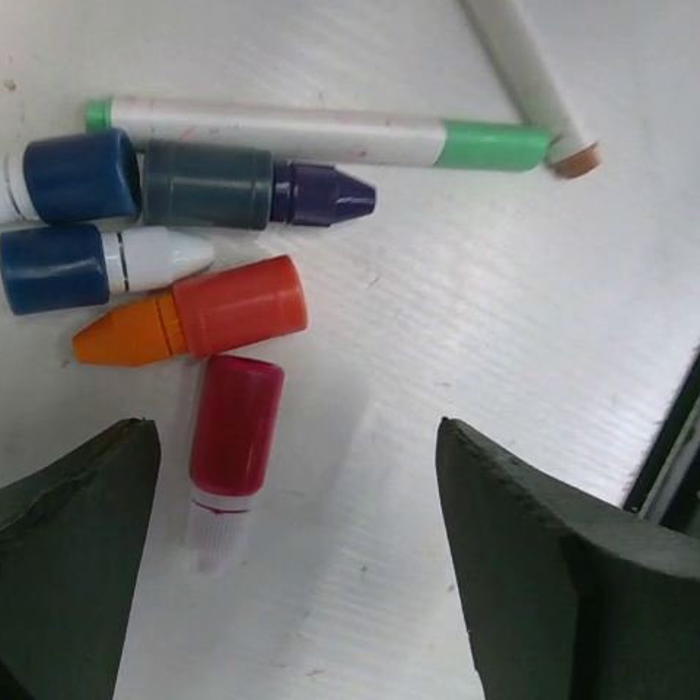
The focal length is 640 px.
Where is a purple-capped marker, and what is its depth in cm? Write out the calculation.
Location: (213, 185)
Opposite edges: (144, 182), (373, 193)
Span in the image = sqrt((373 - 144)^2 + (193 - 182)^2) = 229 px
Physical span: about 5.7 cm
Depth = focal length * physical span / span in the image = 640 * 5.7 / 229 = 15.9 cm
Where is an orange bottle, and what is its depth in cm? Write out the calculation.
Location: (226, 309)
Opposite edges: (73, 348), (301, 291)
Span in the image = sqrt((301 - 73)^2 + (348 - 291)^2) = 235 px
Physical span: about 5.8 cm
Depth = focal length * physical span / span in the image = 640 * 5.8 / 235 = 15.8 cm
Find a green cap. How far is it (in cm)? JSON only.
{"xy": [484, 145], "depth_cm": 17.2}
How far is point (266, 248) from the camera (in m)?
0.174
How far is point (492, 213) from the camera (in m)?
0.183
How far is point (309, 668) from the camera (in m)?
0.191
